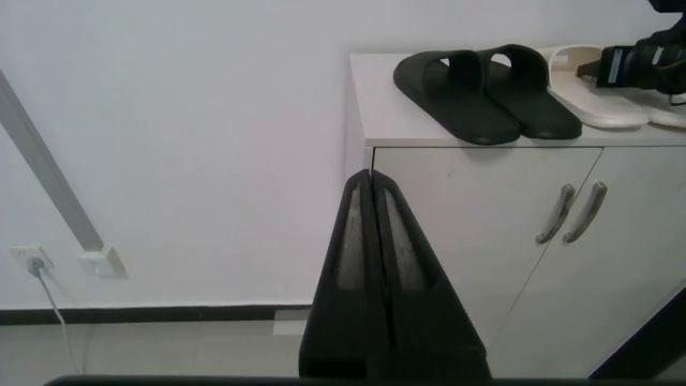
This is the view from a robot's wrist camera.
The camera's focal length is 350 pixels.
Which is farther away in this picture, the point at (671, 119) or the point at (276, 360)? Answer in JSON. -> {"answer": "point at (276, 360)"}
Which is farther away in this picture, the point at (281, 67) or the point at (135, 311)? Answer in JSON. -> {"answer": "point at (135, 311)"}
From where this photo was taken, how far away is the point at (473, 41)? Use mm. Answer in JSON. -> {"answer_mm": 564}
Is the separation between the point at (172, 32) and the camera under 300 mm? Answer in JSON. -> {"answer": false}
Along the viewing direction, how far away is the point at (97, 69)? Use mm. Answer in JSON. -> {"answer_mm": 549}
